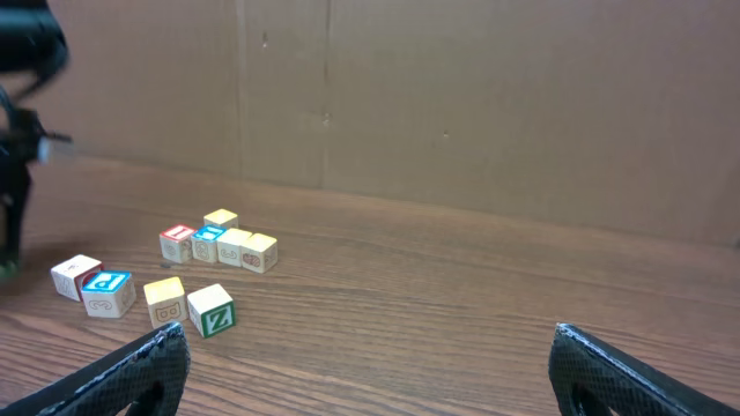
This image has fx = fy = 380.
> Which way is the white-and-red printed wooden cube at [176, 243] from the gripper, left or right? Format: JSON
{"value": "left"}
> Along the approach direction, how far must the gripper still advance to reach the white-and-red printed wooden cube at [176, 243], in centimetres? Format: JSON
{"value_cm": 28.7}
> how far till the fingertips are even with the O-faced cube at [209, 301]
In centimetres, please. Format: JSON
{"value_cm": 19.3}
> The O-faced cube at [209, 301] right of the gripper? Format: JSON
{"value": false}
